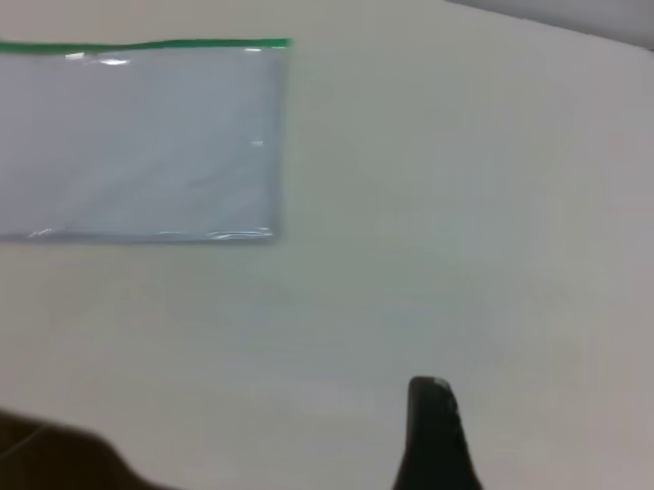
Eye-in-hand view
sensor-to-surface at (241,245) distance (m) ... 0.53
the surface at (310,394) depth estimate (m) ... 0.47
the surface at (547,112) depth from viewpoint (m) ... 0.64
